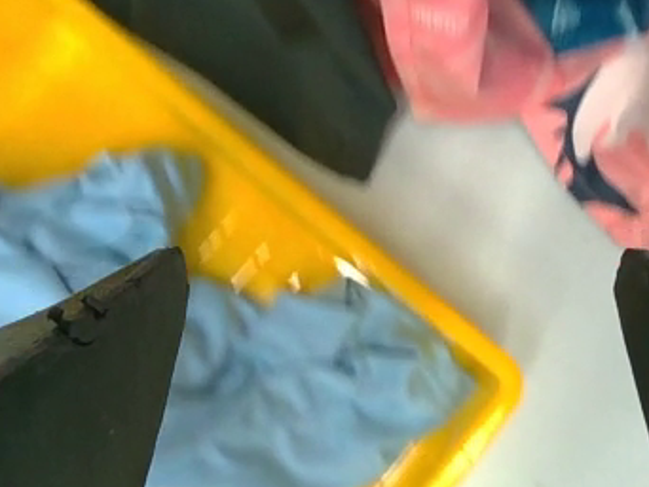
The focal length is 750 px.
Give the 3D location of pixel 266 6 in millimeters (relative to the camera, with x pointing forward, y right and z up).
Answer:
(445, -35, 144)

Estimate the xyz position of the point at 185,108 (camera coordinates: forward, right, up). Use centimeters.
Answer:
(40.7, -7.5, 7.3)

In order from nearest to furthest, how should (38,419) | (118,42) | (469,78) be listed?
(38,419) < (469,78) < (118,42)

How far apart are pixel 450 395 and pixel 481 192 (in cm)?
12.1

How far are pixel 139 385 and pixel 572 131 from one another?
353 millimetres

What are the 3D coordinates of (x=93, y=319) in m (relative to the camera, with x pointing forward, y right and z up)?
(0.110, -0.032, -0.010)

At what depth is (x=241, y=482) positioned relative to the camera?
1.373 ft

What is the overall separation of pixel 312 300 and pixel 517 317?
12.1 centimetres

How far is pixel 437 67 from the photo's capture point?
321mm

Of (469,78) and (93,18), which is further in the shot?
(93,18)

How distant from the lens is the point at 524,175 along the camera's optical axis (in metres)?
0.443

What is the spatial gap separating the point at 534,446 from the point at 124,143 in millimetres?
305

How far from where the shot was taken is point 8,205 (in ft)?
1.323

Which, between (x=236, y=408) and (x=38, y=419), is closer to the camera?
(x=38, y=419)

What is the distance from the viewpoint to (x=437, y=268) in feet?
1.454

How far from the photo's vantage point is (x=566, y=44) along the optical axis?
0.410 metres

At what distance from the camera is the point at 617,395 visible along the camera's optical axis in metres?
0.426

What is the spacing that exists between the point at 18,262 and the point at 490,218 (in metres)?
0.257

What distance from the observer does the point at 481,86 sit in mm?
336

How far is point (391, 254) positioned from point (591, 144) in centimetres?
13.5

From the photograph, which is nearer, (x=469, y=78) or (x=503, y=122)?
(x=469, y=78)

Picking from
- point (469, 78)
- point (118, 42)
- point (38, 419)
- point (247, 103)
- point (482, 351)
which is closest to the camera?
point (38, 419)

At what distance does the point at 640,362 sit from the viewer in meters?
0.132
